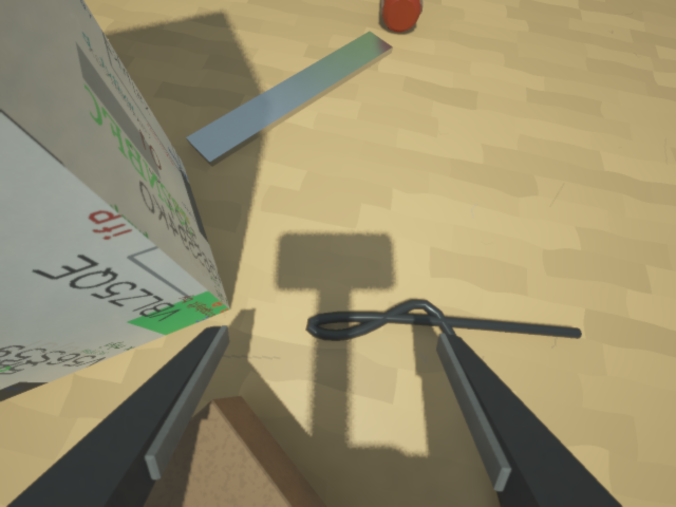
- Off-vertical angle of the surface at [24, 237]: 0 deg
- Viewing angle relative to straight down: 23 deg
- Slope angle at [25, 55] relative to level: 90 deg
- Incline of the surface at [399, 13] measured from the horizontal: 90 deg
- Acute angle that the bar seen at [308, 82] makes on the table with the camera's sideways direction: 44 deg
